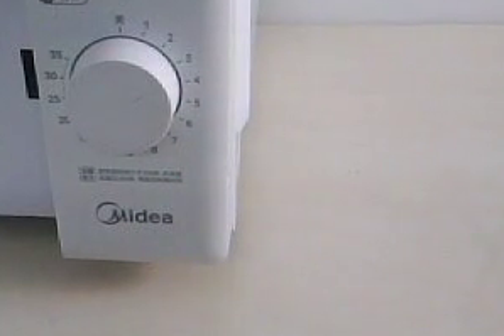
(1) Would the dial panel at (124, 97) go between two walls 2 centimetres apart? Return a boolean.
Solution: false
